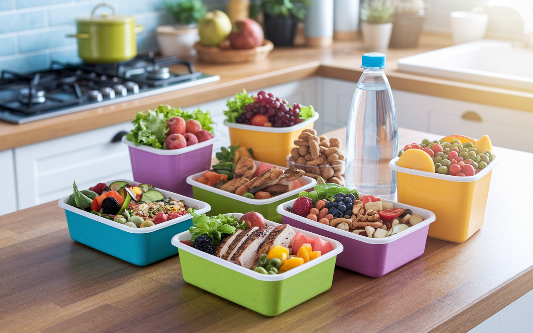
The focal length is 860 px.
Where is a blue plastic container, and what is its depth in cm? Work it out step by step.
Pixel: (129, 236)
Opposite edges: (69, 232), (210, 209)
Span in pixels = sqrt((210 - 69)^2 + (232 - 209)^2) = 143 px
Actual span: about 19.2 cm
Distance from the camera = focal length * actual span / span in pixels = 860 * 19.2 / 143 = 115.5 cm
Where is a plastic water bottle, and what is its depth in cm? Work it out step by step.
Pixel: (372, 131)
Opposite edges: (372, 193), (373, 53)
Span in pixels = sqrt((373 - 372)^2 + (193 - 53)^2) = 140 px
Actual span: about 21.2 cm
Distance from the camera = focal length * actual span / span in pixels = 860 * 21.2 / 140 = 130.2 cm
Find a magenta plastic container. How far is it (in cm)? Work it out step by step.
Pixel: (369, 247)
Opposite edges: (283, 223), (424, 249)
Span in pixels = sqrt((424 - 283)^2 + (249 - 223)^2) = 143 px
Actual span: about 18.6 cm
Distance from the camera = focal length * actual span / span in pixels = 860 * 18.6 / 143 = 111.9 cm
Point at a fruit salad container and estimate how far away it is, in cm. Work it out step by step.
Pixel: (253, 281)
Opposite edges: (182, 272), (330, 283)
Span in pixels = sqrt((330 - 182)^2 + (283 - 272)^2) = 148 px
Actual span: about 18.1 cm
Distance from the camera = focal length * actual span / span in pixels = 860 * 18.1 / 148 = 105.2 cm
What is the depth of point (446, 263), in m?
1.15
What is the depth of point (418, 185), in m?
1.20
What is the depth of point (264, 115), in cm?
141.1
